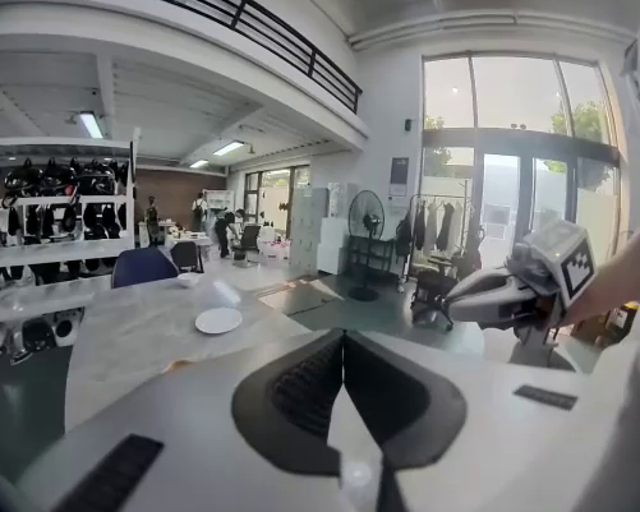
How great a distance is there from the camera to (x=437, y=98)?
241.8 cm

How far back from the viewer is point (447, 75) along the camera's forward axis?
2.17 meters

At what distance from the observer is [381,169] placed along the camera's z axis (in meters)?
3.15

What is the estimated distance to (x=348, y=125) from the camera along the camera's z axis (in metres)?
2.81

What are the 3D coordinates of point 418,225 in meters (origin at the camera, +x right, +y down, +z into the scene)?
(1.517, -0.460, 2.706)

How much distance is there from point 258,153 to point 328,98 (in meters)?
3.15

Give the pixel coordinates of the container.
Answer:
[175, 365]

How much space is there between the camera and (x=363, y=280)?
9.896 ft

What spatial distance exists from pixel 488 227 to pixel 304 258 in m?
3.49

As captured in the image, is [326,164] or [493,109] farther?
[326,164]

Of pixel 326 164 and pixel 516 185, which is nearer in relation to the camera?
pixel 516 185

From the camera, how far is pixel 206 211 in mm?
5251

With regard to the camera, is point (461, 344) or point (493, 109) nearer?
point (461, 344)

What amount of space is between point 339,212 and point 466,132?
2.74 metres

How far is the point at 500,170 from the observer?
213.5 cm

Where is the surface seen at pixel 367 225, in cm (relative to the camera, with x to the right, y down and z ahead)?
(63.8, -41.3, 251.8)

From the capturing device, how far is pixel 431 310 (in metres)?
2.25

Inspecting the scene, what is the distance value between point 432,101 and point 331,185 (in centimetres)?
254.1
